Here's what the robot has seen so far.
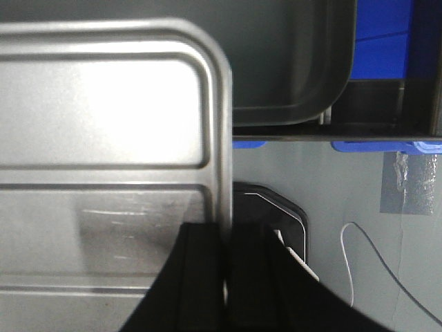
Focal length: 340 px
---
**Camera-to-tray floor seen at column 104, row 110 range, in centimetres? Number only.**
12.0

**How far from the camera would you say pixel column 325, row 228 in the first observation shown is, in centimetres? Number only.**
108.1

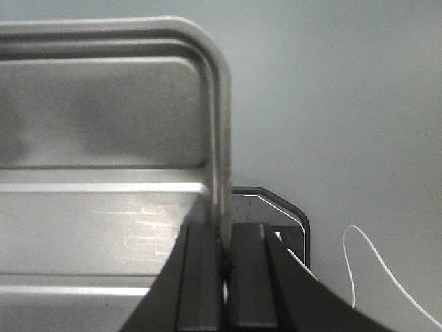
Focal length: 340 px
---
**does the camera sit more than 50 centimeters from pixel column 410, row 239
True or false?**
true

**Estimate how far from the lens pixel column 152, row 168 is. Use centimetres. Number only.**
12.8

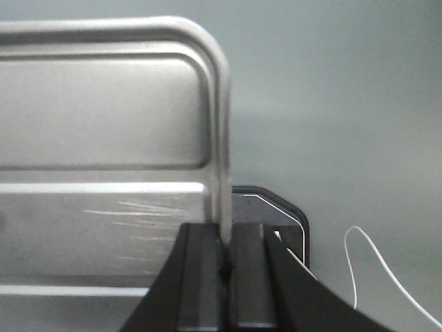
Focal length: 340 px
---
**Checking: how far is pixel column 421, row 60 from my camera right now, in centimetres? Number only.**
98.3

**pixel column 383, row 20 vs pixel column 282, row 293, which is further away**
pixel column 383, row 20

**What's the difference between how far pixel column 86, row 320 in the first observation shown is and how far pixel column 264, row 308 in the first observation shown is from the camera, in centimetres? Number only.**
6.7

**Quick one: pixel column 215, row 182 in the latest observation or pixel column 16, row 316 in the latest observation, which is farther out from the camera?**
pixel column 16, row 316 in the latest observation

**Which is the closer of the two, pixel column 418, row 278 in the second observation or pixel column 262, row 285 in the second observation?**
pixel column 262, row 285 in the second observation

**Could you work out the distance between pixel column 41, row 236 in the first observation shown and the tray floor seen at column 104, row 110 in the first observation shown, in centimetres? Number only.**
5.8

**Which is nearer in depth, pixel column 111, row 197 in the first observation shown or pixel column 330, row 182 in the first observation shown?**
pixel column 111, row 197 in the first observation shown

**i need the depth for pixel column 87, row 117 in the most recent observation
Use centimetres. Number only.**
12.3

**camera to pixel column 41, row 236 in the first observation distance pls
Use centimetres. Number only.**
13.6

